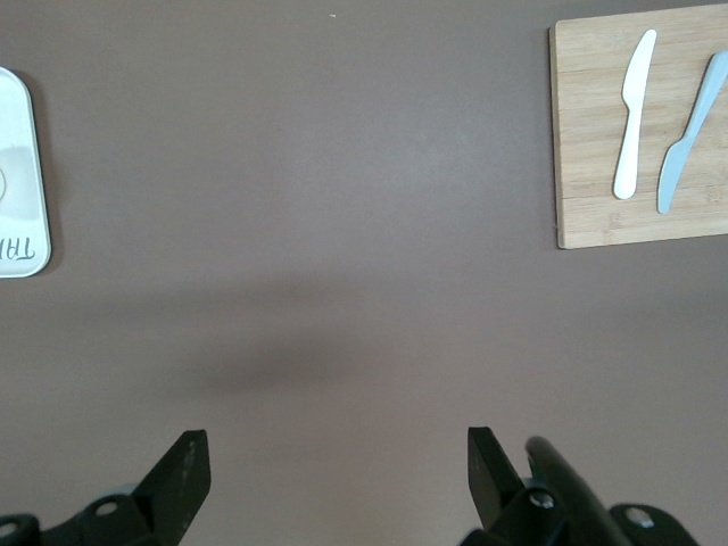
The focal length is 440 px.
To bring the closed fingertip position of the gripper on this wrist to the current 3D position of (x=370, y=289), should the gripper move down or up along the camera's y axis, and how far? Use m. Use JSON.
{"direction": "up", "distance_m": 0.043}

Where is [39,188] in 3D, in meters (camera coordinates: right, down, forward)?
(-0.355, -0.094, 0.473)

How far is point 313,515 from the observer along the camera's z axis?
21.00 inches

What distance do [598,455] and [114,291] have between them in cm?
60.3

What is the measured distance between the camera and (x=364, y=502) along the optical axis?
0.533 metres

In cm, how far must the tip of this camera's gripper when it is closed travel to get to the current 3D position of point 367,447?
38.8

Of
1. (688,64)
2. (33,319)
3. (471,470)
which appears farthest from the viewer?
(33,319)

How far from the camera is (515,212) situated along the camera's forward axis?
0.491 metres

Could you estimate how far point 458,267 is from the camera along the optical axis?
19.59 inches

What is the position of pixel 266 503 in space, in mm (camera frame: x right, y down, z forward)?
(-121, 277, 530)

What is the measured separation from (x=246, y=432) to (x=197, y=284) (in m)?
0.183

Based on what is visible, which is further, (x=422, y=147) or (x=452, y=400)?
(x=452, y=400)

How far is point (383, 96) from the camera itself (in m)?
0.472

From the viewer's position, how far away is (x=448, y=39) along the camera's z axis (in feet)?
1.528

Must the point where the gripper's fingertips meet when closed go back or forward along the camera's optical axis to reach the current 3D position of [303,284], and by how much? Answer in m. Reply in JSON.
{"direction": "forward", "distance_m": 0.333}

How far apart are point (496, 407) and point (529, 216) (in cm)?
22.6

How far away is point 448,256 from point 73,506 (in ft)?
1.769

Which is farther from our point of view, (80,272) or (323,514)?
(323,514)

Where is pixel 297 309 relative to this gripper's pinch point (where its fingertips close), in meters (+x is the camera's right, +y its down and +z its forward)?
(-0.068, -0.020, 0.336)

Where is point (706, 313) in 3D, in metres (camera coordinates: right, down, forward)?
(0.398, 0.045, 0.509)

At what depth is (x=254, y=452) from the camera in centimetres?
52.1

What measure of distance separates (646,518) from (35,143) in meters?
0.591

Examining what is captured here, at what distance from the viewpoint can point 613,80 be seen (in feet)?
1.501

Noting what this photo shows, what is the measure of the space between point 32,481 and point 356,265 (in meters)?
0.467

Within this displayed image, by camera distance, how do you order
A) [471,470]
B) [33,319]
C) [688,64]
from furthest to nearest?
[33,319] > [688,64] > [471,470]

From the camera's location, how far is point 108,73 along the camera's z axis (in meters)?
0.463

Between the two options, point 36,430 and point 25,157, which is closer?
point 25,157
